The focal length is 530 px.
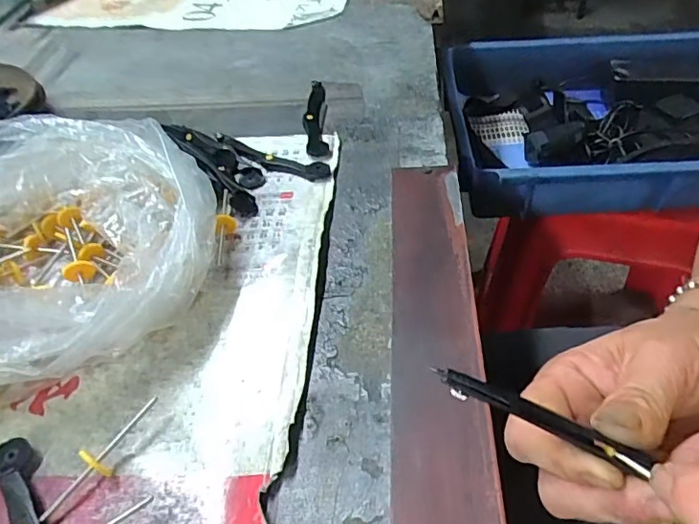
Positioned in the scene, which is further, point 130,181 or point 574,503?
point 130,181

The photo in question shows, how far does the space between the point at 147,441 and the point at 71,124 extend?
0.20 metres

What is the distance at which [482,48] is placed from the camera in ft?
2.30

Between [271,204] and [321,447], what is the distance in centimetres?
18.4

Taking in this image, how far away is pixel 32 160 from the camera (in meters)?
0.36

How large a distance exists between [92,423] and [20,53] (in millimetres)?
464

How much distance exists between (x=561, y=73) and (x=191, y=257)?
634 millimetres

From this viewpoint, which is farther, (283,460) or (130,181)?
(130,181)

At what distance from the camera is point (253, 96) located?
48.8 cm

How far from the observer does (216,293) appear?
1.095 feet

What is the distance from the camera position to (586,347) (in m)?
0.23

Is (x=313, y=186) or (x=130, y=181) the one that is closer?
(x=130, y=181)

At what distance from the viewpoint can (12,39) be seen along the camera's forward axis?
0.60 metres

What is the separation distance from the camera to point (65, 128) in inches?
13.77

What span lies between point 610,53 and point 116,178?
67.4 cm

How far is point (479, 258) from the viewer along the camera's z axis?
1132 mm

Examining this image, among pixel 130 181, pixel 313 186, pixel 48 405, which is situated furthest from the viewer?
pixel 313 186

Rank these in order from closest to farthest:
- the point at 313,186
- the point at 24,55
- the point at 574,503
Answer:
the point at 574,503 < the point at 313,186 < the point at 24,55

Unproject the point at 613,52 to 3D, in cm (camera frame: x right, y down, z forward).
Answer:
(36.9, -29.3, 71.7)

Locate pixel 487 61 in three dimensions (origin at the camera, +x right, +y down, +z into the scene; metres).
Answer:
(0.188, -0.272, 0.712)

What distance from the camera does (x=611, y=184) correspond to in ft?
1.78

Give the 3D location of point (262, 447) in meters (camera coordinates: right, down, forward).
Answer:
(-0.041, 0.090, 0.261)

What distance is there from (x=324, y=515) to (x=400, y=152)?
268mm
